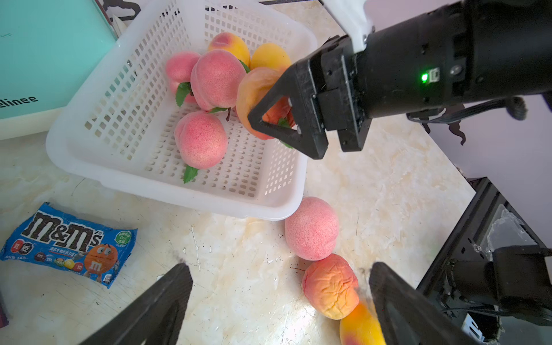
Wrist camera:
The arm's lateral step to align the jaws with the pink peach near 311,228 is 1.8 in to the right.
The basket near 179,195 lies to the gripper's left.
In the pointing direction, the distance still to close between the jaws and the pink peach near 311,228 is 5.0 in.
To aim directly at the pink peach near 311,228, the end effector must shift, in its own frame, down.
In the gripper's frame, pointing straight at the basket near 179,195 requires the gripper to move down.
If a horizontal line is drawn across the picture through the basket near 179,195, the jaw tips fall below it.
